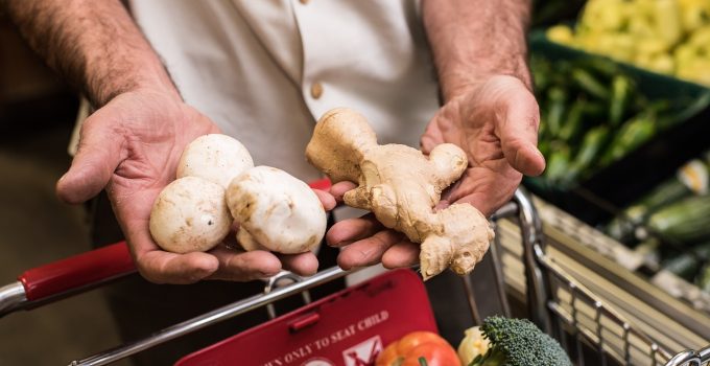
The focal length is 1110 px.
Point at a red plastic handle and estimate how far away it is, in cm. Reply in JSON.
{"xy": [90, 266], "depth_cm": 80.1}
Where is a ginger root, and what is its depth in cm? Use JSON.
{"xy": [402, 189], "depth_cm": 79.8}
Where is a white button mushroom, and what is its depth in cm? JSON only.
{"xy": [276, 211], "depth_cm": 76.1}
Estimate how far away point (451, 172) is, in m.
0.84
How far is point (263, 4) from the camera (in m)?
0.97
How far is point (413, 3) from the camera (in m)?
1.06
